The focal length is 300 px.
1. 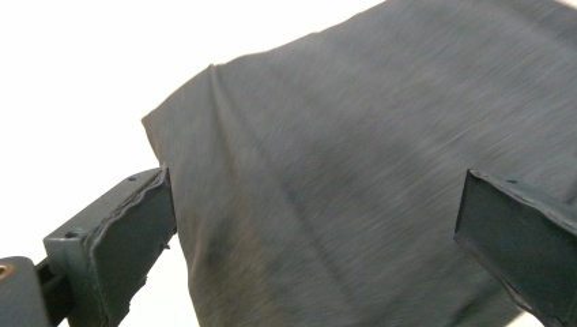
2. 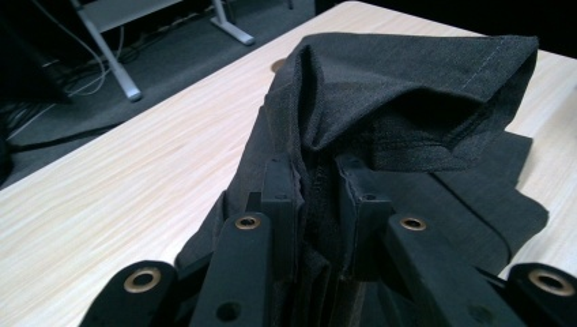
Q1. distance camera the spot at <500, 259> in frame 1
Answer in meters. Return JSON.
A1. {"answer_m": 0.078}

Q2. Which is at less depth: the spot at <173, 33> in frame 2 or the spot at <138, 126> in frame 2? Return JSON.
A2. {"answer": "spot at <138, 126> in frame 2"}

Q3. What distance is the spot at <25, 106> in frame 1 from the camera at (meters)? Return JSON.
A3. {"answer_m": 0.205}

